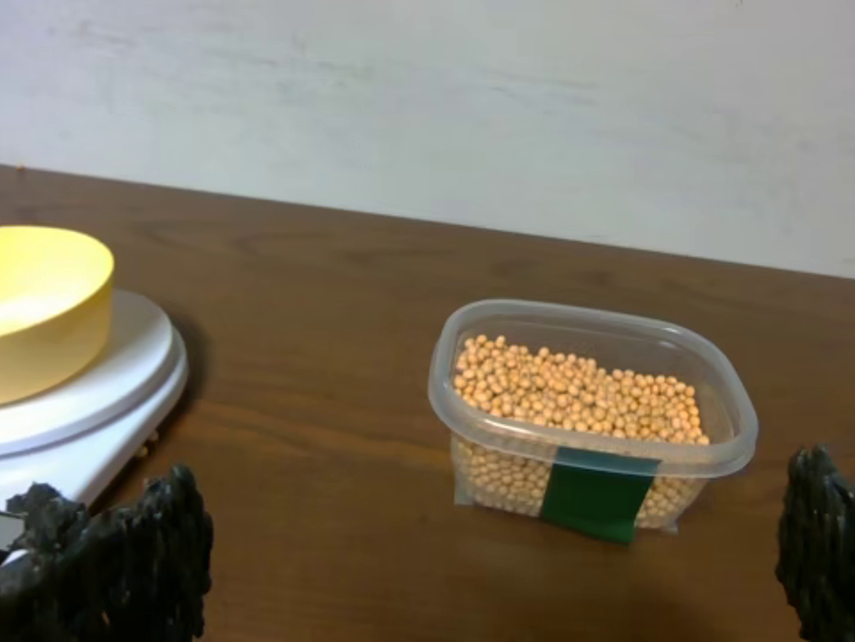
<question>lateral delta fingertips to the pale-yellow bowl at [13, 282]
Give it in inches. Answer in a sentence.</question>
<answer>For the fingers to line up with the pale-yellow bowl, the hand should shift 10.4 inches to the left.</answer>
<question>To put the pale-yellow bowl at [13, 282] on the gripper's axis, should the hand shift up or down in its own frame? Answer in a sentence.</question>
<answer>For pointing at the pale-yellow bowl at [13, 282], the required vertical shift in the gripper frame is down.</answer>
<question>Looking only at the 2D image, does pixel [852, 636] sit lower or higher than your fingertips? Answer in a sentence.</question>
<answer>Pixel [852, 636] is lower in the 2D image.</answer>
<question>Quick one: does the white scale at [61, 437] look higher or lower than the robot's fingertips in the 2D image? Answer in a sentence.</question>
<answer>In the 2D image, the white scale at [61, 437] appears higher than the robot's fingertips.</answer>
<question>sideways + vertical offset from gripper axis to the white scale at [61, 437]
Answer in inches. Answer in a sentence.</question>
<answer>In the gripper's frame, pointing the fingers straight at the white scale at [61, 437] calls for a shift of 7.8 inches to the left and 3.7 inches down.</answer>
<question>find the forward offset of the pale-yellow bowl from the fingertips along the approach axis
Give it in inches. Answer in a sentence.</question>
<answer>The axial distance from the jaws to the pale-yellow bowl is 9.0 inches.</answer>
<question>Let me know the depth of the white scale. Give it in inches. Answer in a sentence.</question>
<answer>Relative to the camera, the white scale sits at a depth of 10.6 inches.</answer>
